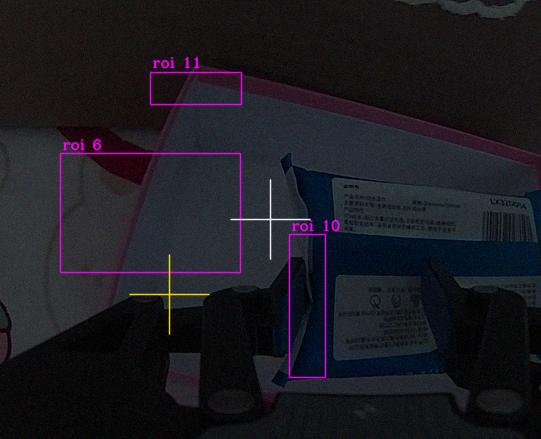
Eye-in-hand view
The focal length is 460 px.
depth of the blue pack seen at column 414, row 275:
15.3 cm.
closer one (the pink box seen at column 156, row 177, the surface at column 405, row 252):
The surface at column 405, row 252.
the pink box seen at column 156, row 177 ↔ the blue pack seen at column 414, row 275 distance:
19.0 cm.
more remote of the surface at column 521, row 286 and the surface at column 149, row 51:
The surface at column 149, row 51.
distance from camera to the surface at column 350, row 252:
15.1 cm.
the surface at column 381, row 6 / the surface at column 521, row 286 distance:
22.8 cm.
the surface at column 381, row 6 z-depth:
29.3 cm.
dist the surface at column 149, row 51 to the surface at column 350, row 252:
25.1 cm.
